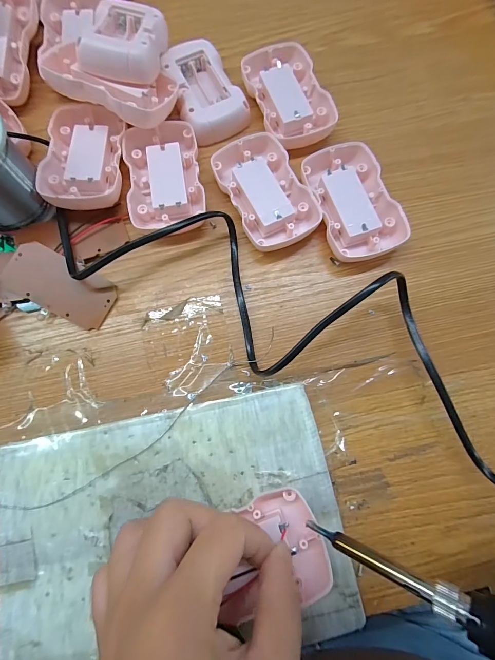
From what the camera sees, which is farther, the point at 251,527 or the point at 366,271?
the point at 366,271

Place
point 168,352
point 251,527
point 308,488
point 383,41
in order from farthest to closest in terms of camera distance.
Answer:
point 383,41
point 168,352
point 308,488
point 251,527

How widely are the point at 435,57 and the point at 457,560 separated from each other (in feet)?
1.260

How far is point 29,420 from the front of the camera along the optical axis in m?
0.208

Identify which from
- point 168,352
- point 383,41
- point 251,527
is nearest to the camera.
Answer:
point 251,527

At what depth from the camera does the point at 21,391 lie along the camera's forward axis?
0.701ft

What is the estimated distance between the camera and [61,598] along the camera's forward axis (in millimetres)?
182

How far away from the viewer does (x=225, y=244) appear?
0.237 meters

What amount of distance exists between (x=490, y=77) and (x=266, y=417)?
336 millimetres

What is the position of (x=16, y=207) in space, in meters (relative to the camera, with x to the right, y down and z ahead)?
(-0.166, -0.088, 0.229)

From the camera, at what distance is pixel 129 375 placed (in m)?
0.215

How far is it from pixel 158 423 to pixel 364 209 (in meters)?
0.202

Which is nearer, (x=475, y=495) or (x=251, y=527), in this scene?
(x=251, y=527)

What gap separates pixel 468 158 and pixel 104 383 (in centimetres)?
32.2

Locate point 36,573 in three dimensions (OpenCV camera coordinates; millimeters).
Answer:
(-121, 140, 184)

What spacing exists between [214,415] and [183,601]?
9.9 cm

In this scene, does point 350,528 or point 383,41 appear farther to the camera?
point 383,41

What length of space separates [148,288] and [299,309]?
11.0 cm

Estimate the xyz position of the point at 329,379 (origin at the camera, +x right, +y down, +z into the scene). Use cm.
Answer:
(5.5, 3.3, 21.4)

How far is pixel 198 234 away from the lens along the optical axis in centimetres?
24.0

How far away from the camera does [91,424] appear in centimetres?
20.5

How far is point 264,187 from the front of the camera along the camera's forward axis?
0.231 m

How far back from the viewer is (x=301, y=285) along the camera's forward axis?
0.756ft
